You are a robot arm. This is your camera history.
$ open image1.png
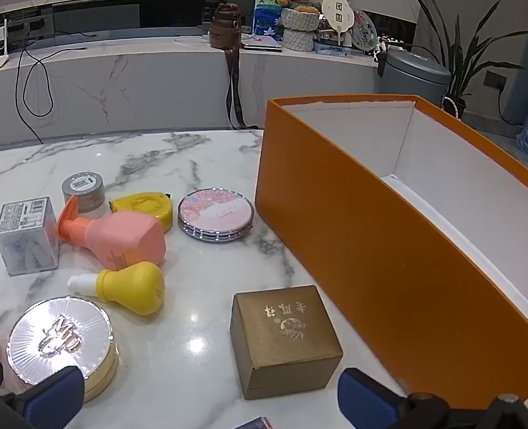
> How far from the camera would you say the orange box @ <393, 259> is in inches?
9.6 inches.
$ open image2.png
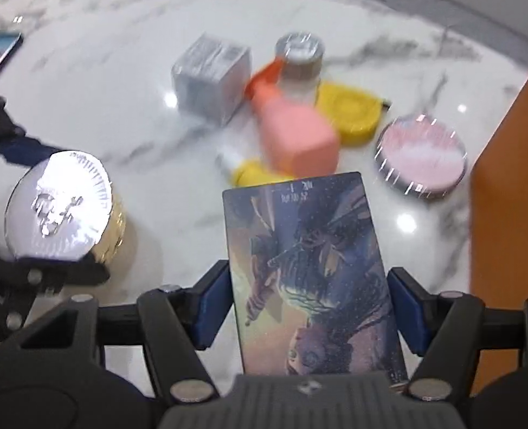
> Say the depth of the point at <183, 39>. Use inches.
14.6 inches.
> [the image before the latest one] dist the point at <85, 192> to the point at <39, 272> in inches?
3.4 inches.
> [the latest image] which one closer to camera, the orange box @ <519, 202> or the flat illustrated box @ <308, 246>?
The flat illustrated box.
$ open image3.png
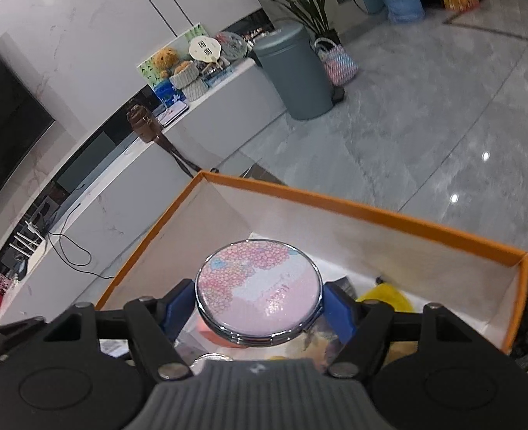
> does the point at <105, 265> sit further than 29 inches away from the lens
Yes.
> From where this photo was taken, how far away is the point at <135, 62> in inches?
45.8 inches.
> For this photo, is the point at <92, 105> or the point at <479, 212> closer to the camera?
The point at <479, 212>.
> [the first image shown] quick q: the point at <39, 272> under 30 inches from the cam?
Yes.
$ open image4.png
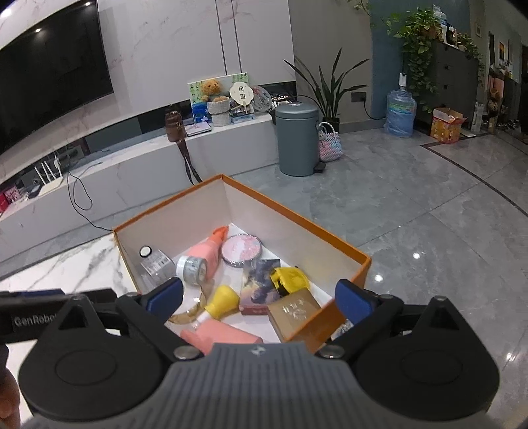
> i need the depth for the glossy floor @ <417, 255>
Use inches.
34.1 inches.
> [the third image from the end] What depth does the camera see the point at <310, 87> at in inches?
13.0 inches.
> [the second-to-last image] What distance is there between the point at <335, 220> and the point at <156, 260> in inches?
7.1 inches.
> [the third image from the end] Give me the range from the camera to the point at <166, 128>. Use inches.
12.4 inches.
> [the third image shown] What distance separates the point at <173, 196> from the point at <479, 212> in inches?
48.3 inches.
